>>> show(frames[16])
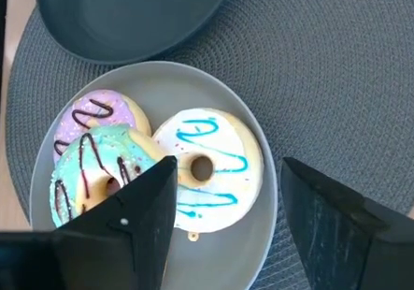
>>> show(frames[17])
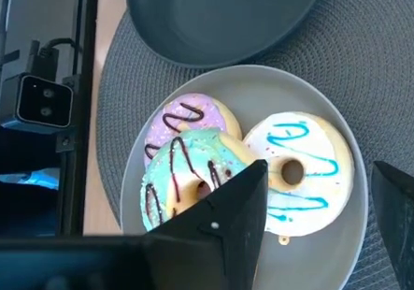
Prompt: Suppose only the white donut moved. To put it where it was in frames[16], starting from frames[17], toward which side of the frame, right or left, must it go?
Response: left

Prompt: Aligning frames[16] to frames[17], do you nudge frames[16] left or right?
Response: right

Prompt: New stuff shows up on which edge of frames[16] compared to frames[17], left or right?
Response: right

